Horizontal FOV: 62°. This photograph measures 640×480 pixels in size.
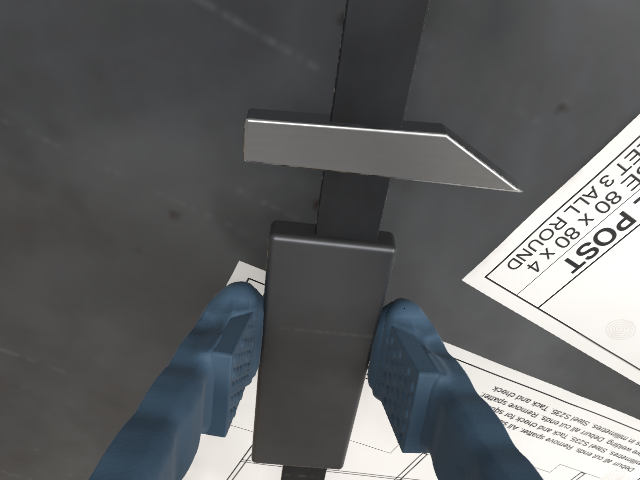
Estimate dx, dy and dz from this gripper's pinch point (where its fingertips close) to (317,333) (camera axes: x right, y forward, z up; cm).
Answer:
(0.0, -0.6, 0.2)

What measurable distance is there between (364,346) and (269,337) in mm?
31

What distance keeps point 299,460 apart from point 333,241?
10.4cm

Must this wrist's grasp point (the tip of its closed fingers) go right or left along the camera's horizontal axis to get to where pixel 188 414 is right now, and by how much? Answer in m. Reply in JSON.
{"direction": "left", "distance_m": 0.028}

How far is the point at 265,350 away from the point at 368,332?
3.4cm

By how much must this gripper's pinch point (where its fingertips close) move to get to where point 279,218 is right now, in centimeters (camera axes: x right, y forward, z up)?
(-1.7, 5.3, 4.1)

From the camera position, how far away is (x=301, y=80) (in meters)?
0.193

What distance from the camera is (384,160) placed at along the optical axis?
135 millimetres

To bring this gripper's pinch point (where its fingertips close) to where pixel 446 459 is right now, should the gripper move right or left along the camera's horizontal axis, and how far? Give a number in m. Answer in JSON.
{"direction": "right", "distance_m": 0.031}

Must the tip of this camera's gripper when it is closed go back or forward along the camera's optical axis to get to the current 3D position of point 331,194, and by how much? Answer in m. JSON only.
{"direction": "back", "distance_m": 0.031}

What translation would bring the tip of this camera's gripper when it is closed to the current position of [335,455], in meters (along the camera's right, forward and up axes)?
(0.007, 0.031, -0.052)

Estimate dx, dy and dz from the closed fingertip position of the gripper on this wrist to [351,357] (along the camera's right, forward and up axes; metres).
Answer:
(0.011, 0.000, -0.007)

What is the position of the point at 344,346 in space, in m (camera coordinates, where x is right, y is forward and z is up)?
(0.008, 0.171, -0.035)

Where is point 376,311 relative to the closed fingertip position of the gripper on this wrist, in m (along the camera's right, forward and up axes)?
(0.018, -0.011, 0.010)

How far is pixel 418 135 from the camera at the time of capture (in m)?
0.131

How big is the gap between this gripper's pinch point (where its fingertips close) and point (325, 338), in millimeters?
5

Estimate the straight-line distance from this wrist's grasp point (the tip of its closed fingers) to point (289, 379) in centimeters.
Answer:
1.9

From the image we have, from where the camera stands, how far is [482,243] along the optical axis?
23.3cm

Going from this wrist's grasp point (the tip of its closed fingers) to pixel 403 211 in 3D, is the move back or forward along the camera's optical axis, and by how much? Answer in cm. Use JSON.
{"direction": "forward", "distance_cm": 5.0}

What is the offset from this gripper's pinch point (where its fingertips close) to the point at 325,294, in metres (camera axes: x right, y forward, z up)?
(0.003, -0.015, 0.016)
